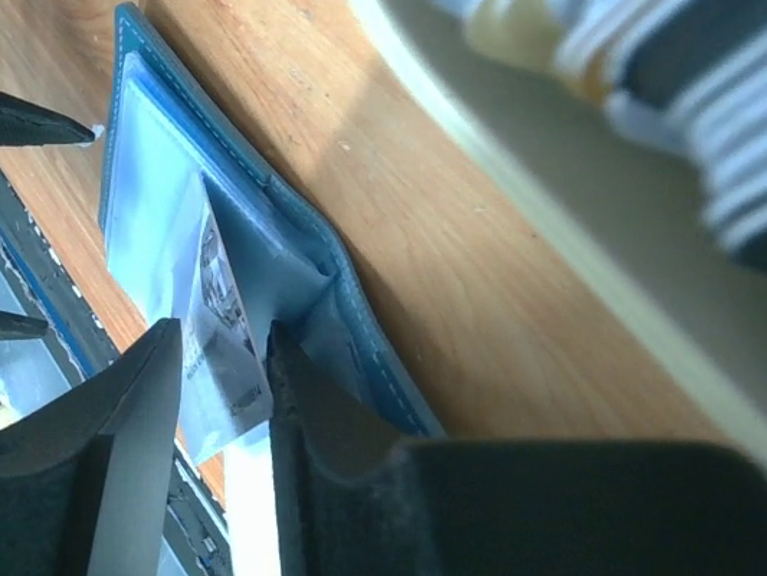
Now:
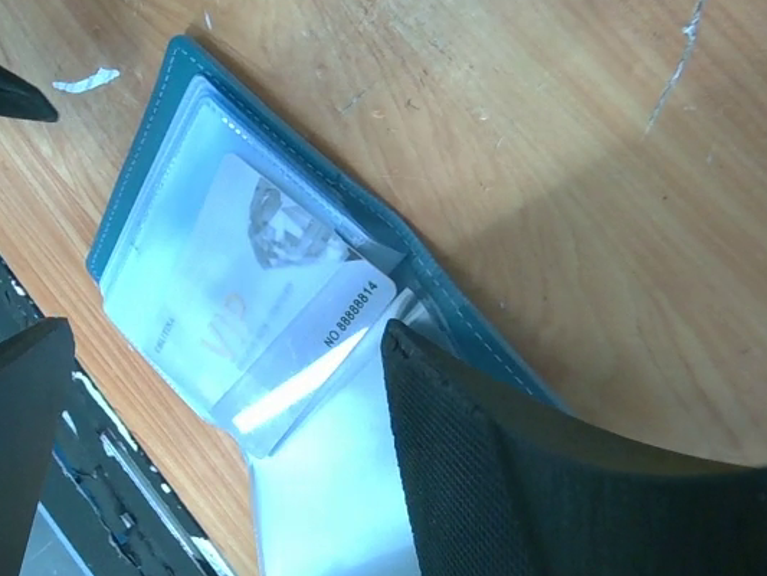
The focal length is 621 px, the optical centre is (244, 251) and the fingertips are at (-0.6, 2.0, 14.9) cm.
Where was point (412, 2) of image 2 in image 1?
[265, 32]
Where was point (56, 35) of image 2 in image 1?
[64, 97]
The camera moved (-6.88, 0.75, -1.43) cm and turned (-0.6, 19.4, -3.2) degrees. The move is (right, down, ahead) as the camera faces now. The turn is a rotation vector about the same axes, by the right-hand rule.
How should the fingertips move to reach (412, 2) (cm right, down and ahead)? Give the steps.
Same point in image 1: (265, 32)
Lens distortion: small
Corrected for the turn = (265, 32) rotated by (0.6, -19.4, 3.2) degrees = (62, 10)
Shift in x = 62 − 412 = -350 px
Pixels from centre = 62 − 244 = -182 px
Depth = (focal length × move right − pixels from centre × move ahead) / shift = (621 × (-6.88) − (-182) × (-1.43)) / (-350) = (-4272.48 − 260.26) / (-350) = -4532.74 / (-350) = 13.0 cm
Right of the camera = (x − centre x) × depth / focal length = (412 − 244) × 13.0 / 621 = 3.5 cm
Down from the camera = (y − centre y) × depth / focal length = (2 − 251) × 13.0 / 621 = -5.2 cm
From the fingertips = (right, down, depth) − fingertips = (3.5, -5.2, 13.0) − (-0.6, 2.0, 14.9) = (4.1, -7.2, -1.9) cm
Between the fingers? no
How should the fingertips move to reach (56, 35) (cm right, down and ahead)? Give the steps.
Same point in image 1: (64, 97)
Lens distortion: small
Corrected for the turn = (64, 97) rotated by (0.6, -19.4, 3.2) degrees = (-189, 44)
Shift in x = -189 − 56 = -245 px
Pixels from centre = -189 − 244 = -433 px
Depth = (focal length × move right − pixels from centre × move ahead) / shift = (621 × (-6.88) − (-433) × (-1.43)) / (-245) = (-4272.48 − 619.19) / (-245) = -4891.67 / (-245) = 20.0 cm
Right of the camera = (x − centre x) × depth / focal length = (56 − 244) × 20.0 / 621 = -6.1 cm
Down from the camera = (y − centre y) × depth / focal length = (35 − 251) × 20.0 / 621 = -7.0 cm
From the fingertips = (right, down, depth) − fingertips = (-6.1, -7.0, 20.0) − (-0.6, 2.0, 14.9) = (-5.5, -9.0, 5.1) cm
Between the fingers? no
